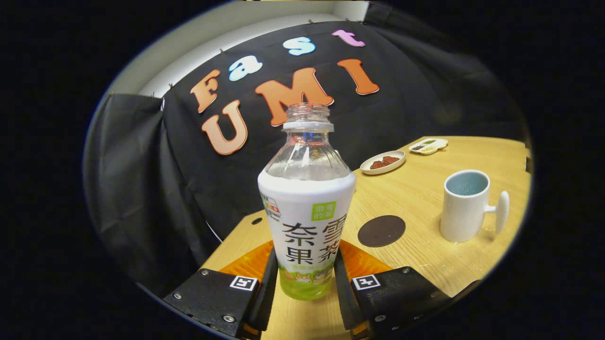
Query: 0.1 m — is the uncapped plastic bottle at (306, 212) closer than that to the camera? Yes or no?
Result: Yes
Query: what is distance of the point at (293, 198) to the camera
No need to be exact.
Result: 7 cm
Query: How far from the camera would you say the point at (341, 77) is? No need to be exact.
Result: 65 cm
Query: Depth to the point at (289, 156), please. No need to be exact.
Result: 8 cm
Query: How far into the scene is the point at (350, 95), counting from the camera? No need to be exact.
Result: 68 cm
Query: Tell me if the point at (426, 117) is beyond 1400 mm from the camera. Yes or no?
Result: No
